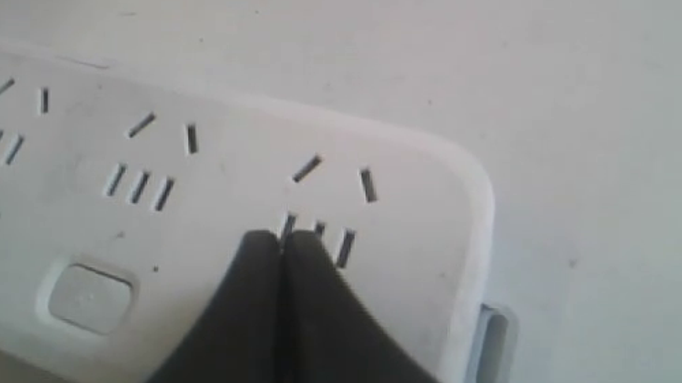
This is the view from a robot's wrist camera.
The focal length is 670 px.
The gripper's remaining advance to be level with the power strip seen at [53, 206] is 21 mm.
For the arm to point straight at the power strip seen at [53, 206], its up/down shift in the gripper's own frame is 8 mm up.
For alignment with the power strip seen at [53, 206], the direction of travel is left.
